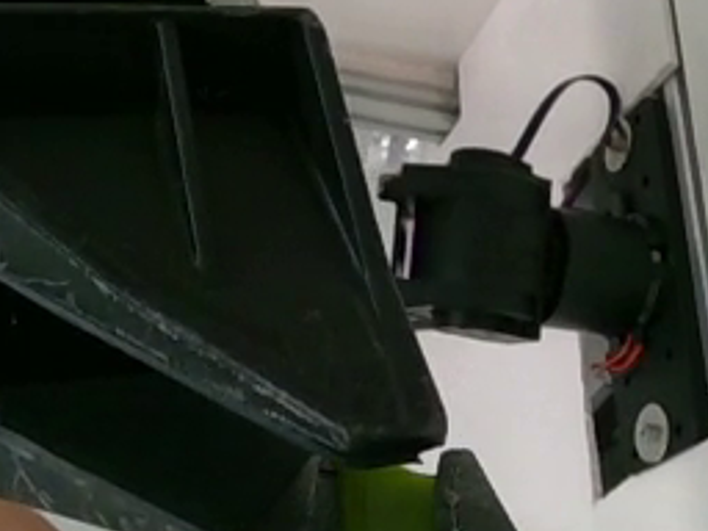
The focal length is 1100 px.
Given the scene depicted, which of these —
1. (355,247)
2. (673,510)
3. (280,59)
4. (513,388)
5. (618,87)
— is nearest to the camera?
(355,247)

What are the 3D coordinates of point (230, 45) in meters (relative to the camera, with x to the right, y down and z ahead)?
(-0.019, -0.034, 0.176)

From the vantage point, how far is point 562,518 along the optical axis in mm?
625

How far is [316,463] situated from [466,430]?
664 millimetres

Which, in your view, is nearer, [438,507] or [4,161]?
[438,507]

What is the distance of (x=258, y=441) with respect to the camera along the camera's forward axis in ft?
0.55

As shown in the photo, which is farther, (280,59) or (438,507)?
(280,59)

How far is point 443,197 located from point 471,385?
0.31m

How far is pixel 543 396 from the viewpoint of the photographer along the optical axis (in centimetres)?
67.2

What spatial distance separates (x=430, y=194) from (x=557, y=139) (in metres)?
0.21

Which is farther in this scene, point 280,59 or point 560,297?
point 560,297

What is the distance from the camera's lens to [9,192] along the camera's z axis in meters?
0.15

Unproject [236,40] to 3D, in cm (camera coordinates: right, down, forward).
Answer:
(-1.8, -3.5, 17.6)

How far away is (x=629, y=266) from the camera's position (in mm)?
540

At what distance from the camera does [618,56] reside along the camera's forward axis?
63.2 cm

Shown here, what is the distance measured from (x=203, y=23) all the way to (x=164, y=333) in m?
0.06

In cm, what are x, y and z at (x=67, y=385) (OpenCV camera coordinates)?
(-4.5, 1.9, 17.6)

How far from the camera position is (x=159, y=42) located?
0.560 feet

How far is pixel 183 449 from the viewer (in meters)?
0.17

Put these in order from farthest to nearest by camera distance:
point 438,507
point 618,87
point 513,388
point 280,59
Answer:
point 513,388, point 618,87, point 280,59, point 438,507

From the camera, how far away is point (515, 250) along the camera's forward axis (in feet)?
1.67

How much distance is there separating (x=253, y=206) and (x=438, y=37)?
738 mm

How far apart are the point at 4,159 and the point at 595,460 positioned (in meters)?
0.48
